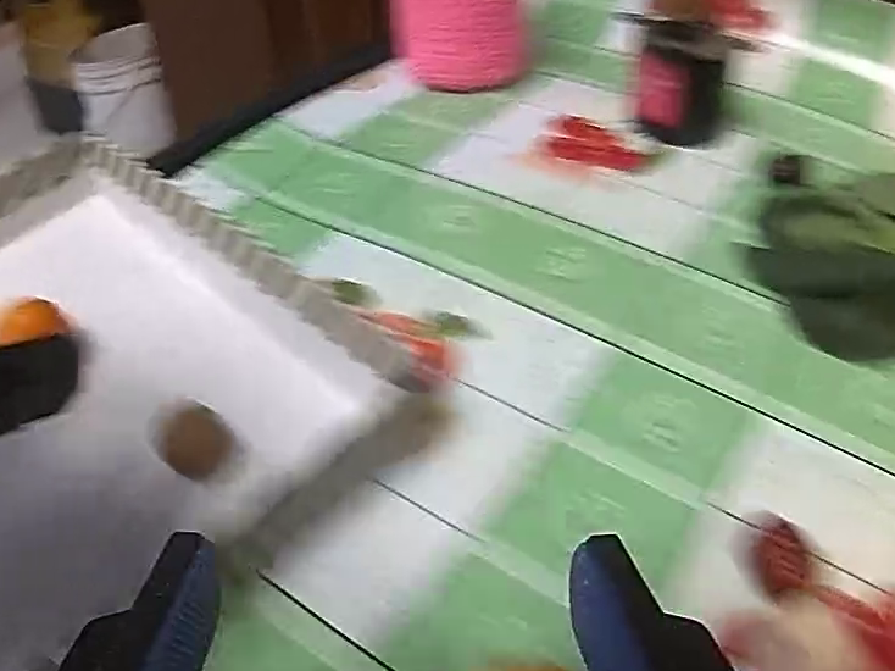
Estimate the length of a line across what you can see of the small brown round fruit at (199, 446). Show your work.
Physical span ≈ 2.3 cm
Endpoints: (167, 415), (220, 467)
Span in the image = √((220 − 167)² + (467 − 415)²) = 74 px
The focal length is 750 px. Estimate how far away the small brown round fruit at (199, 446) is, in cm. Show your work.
Distance from the camera = focal length × physical span ÷ span in the image = 750 × 2.3 ÷ 74 = 23.3 cm
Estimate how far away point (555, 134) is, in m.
0.377
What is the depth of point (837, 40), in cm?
38.7
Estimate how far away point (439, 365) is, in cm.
26.2
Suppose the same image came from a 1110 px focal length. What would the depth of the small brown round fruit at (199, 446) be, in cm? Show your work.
Distance from the camera = focal length × physical span ÷ span in the image = 1110 × 2.3 ÷ 74 = 34.5 cm
